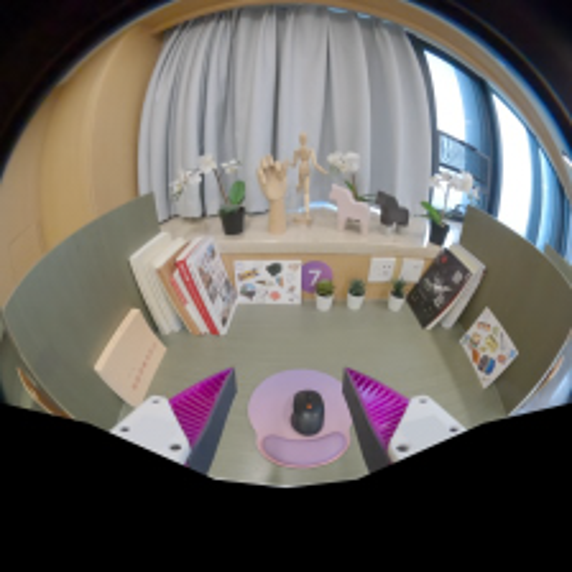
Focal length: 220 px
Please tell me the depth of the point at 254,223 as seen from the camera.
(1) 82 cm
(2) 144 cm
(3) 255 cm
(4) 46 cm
1
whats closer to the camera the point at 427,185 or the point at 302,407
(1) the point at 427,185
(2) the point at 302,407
2
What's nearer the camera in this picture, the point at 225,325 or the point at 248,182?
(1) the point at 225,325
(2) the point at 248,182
1
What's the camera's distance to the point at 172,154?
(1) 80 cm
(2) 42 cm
1
